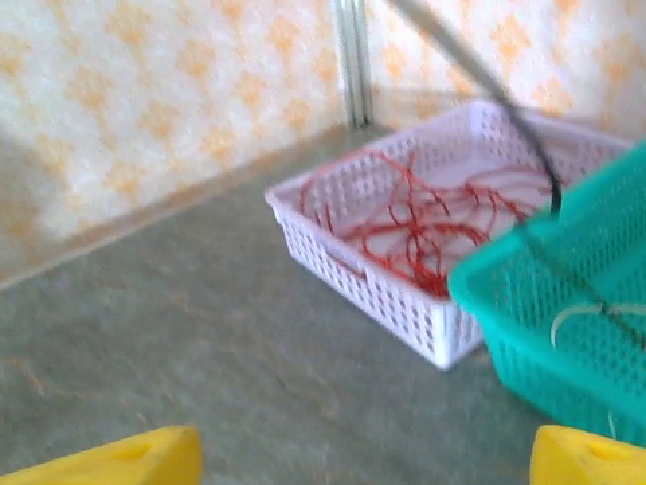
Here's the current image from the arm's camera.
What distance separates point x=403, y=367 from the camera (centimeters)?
Approximately 43.9 cm.
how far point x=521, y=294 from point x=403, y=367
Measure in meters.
Approximately 0.115 m.
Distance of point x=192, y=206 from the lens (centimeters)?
Approximately 71.9 cm.
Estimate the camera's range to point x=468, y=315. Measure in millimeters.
Approximately 407 mm.
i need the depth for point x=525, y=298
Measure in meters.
Approximately 0.417 m.
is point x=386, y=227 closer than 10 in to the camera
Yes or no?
No.
